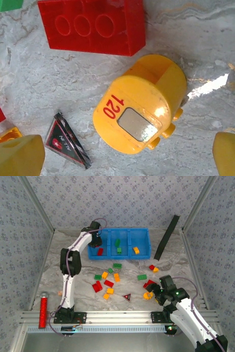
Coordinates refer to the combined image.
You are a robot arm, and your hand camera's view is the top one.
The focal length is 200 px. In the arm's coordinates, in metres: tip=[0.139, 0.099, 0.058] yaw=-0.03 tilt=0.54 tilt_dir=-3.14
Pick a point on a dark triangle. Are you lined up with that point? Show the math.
Dark triangle: at (67, 142)
Where the gripper would land: (145, 121)
Offset right in the picture ≈ -0.100 m
Offset up in the picture ≈ -0.089 m
Picture right, in the arm's axes = (cos(yaw), sin(yaw)) = (cos(-0.03), sin(-0.03)) = (1.000, -0.030)
Picture up, in the arm's axes = (-sin(yaw), cos(yaw)) = (0.030, 1.000)
Move = offset right × picture right + offset up × picture up = -0.100 × (1.000, -0.030) + (-0.089) × (0.030, 1.000) = (-0.103, -0.086) m
Target = tip + move = (0.139, 0.099) + (-0.103, -0.086) = (0.036, 0.013) m
Distance to move = √((-0.103)² + (-0.086)²) = 0.134 m
Lined up (within 0.02 m)? 0.134 ≥ 0.02, so no
